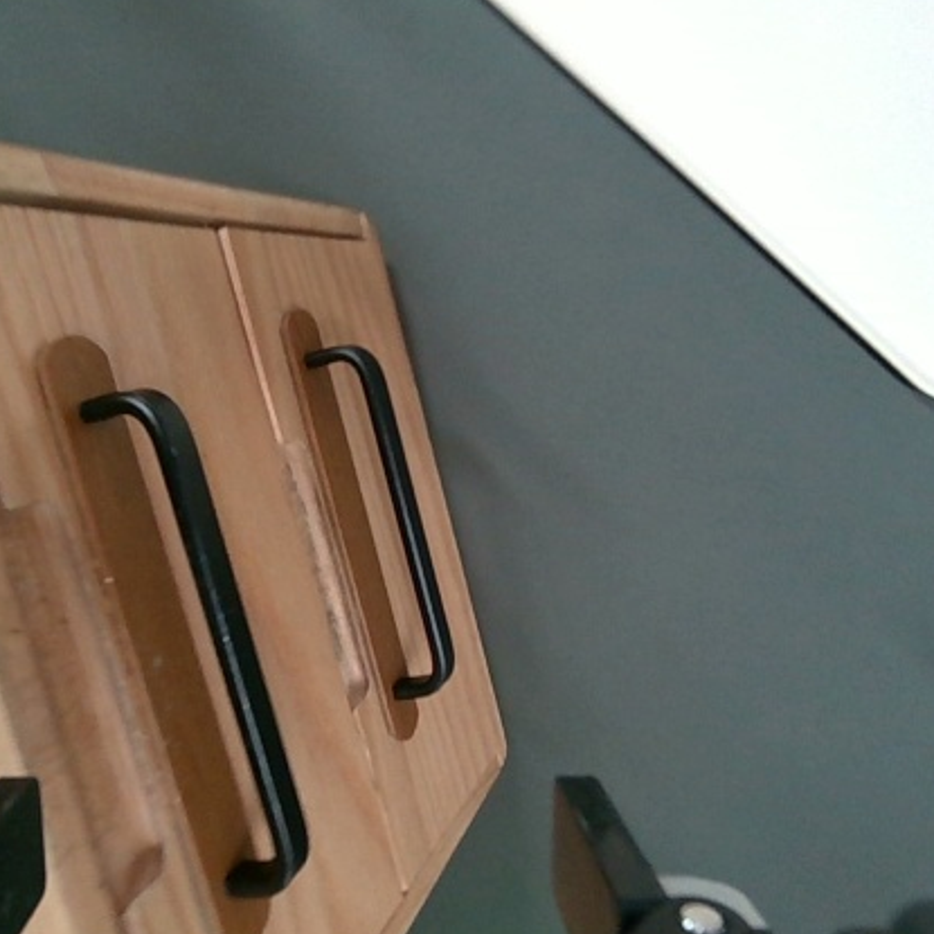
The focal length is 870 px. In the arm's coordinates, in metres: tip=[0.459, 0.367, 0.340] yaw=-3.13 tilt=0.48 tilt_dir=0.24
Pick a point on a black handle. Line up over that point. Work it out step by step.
Black handle: pixel (255, 876)
Spot straight below the gripper: (629, 447)
Gap right in the image ≈ -0.063 m
Gap up in the image ≈ -0.092 m
Image right, in the arm's axes = (cos(yaw), sin(yaw)) = (cos(-3.13), sin(-3.13)) = (-1.000, -0.012)
Image up, in the arm's axes = (-sin(yaw), cos(yaw)) = (0.012, -1.000)
Move = gap right * image right + gap up * image up = -0.063 * (-1.000, -0.012) + (-0.092) * (0.012, -1.000) = (0.062, 0.093) m
Goal = tip + move = (0.459, 0.367) + (0.062, 0.093) = (0.521, 0.460) m
Length of the move = sqrt(0.062^2 + 0.093^2) = 0.112 m
Lined up before the move (within 0.02 m)? 0.112 >= 0.02, so no
